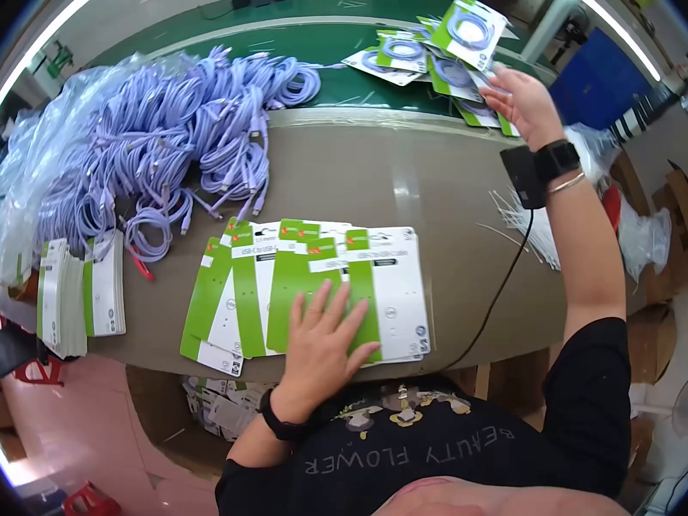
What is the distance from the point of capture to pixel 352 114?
42.6 cm

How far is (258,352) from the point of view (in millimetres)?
319

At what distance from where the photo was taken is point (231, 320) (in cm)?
32.6

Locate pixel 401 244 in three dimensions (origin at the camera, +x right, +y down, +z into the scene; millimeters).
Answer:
(81, -20, 365)

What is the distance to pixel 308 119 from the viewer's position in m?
0.420

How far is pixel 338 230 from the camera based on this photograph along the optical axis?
36.6 centimetres

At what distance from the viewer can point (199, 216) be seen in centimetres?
36.6

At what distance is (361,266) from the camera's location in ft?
1.168

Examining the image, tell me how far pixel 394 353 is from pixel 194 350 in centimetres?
27.9

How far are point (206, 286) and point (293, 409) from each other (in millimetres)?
203

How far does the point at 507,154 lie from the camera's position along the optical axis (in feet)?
0.720

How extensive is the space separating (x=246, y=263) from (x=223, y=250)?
41mm

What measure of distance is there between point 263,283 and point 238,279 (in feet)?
0.119

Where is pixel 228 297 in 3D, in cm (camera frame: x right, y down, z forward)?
(-15.7, 5.3, 33.3)

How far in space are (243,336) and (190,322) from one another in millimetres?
84

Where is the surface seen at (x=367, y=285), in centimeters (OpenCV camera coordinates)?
(3.1, 3.7, 34.8)

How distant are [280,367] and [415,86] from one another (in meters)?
0.564

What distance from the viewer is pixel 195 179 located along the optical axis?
36.7 centimetres
